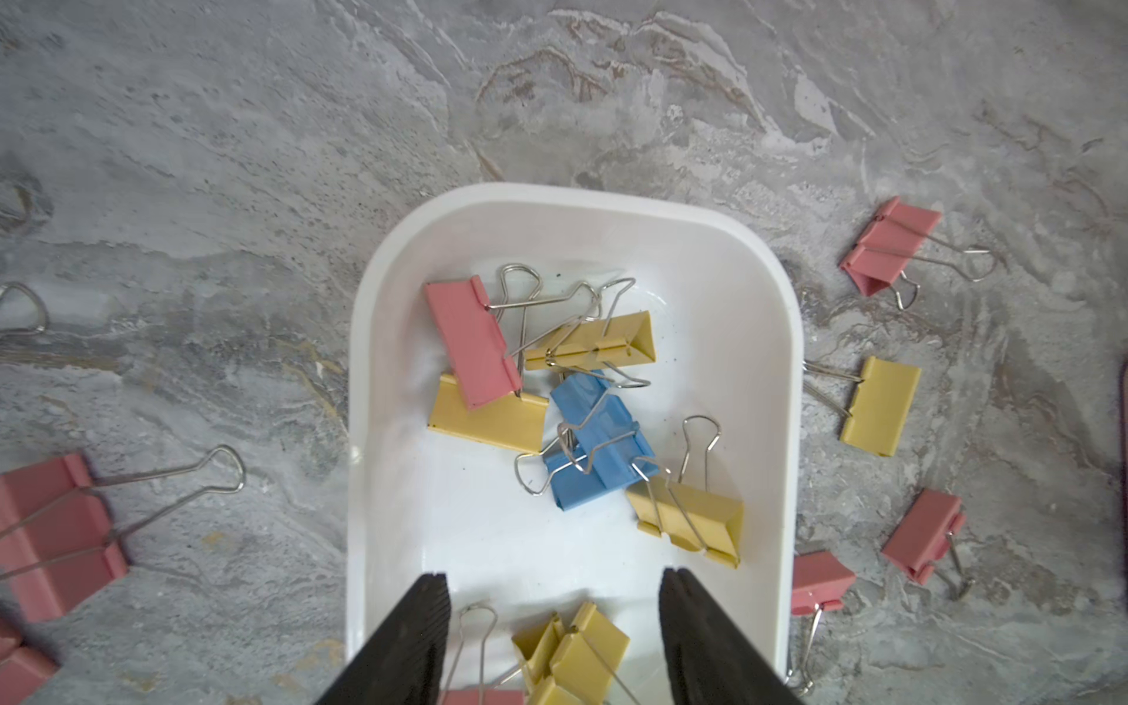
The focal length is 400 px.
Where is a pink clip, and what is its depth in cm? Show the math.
Pixel: (487, 375)
Opposite edges: (452, 282), (496, 399)
Span in pixels = sqrt((496 - 452)**2 + (399 - 282)**2) = 125 px
Physical span ~ 4.9 cm
Depth = focal length * physical span / span in pixels = 400 * 4.9 / 125 = 15.7 cm
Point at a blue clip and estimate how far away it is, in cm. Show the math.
Pixel: (585, 390)
Opposite edges: (577, 443), (631, 416)
Span in pixels = sqrt((631 - 577)**2 + (443 - 416)**2) = 60 px
Physical span ~ 2.8 cm
Depth = focal length * physical span / span in pixels = 400 * 2.8 / 60 = 18.7 cm
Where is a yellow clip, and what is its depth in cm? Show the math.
Pixel: (507, 424)
Opposite edges: (435, 400), (543, 427)
Span in pixels = sqrt((543 - 435)**2 + (427 - 400)**2) = 111 px
Physical span ~ 4.9 cm
Depth = focal length * physical span / span in pixels = 400 * 4.9 / 111 = 17.7 cm
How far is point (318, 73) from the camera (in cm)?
16.9
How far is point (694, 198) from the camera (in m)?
0.21
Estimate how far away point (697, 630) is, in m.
0.07
